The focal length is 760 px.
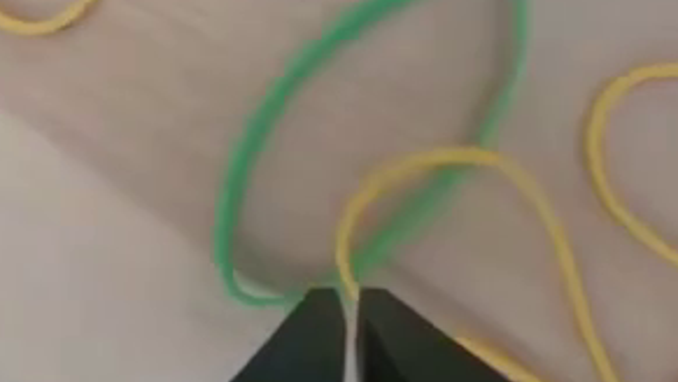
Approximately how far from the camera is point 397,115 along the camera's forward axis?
0.13 m

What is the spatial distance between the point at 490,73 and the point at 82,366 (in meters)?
0.09

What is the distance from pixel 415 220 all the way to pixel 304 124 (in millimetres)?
26

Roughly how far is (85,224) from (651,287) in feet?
0.34

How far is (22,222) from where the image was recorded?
0.14 m

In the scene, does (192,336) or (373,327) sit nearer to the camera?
(373,327)

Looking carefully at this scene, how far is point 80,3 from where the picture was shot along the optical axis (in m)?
0.13

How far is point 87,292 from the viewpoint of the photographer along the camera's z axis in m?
0.14

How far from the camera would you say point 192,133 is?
133 millimetres

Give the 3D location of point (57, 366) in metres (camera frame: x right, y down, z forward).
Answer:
(-0.055, 0.034, 0.144)

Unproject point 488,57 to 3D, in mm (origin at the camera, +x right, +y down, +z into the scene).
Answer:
(25, -23, 130)

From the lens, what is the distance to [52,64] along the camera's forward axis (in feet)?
0.43

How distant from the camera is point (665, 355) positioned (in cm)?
14.2

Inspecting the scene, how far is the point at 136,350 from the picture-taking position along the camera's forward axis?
0.468 feet

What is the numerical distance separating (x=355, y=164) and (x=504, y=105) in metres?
0.03

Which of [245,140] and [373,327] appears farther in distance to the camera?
[245,140]
